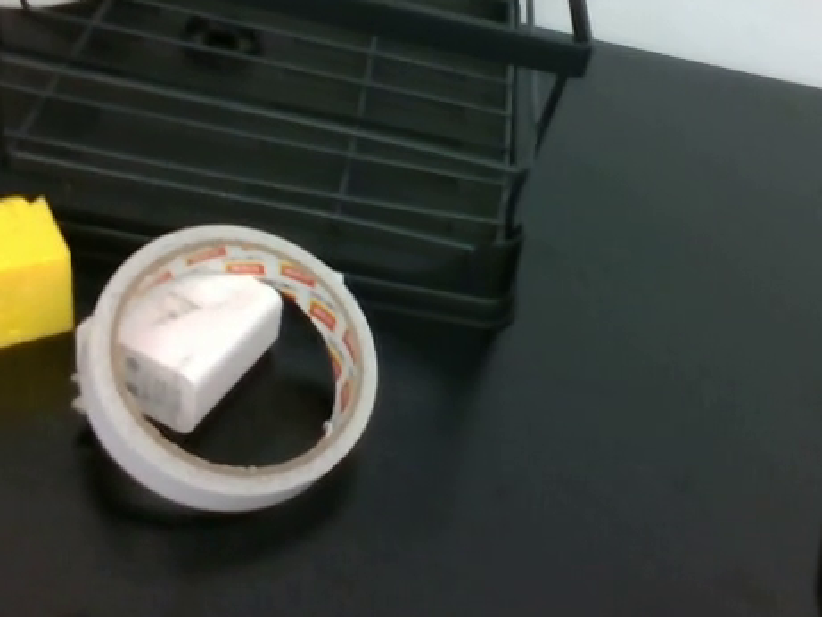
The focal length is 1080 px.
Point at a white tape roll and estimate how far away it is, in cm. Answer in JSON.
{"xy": [197, 484], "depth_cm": 33.5}
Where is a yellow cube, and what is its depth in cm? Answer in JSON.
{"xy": [4, 252], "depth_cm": 37.7}
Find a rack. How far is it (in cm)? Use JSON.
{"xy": [320, 74], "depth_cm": 54.4}
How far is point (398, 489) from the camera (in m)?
0.38
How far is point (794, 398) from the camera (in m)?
0.46
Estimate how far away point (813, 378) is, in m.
0.47
